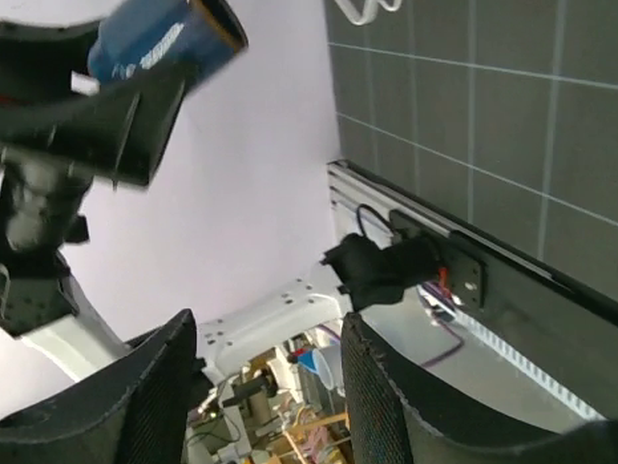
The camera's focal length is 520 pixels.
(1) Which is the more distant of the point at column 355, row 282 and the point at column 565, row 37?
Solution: The point at column 355, row 282
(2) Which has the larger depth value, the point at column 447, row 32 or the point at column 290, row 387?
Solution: The point at column 290, row 387
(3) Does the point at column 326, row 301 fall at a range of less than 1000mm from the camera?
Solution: Yes
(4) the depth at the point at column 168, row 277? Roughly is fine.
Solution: 905mm
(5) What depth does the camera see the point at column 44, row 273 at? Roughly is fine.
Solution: 391mm
